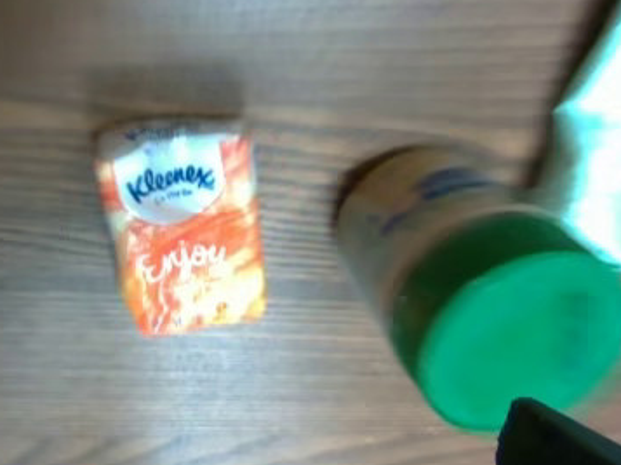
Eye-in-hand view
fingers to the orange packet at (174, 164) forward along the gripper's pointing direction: 9.8 cm
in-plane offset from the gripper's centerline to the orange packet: left by 1.6 cm, up by 0.9 cm
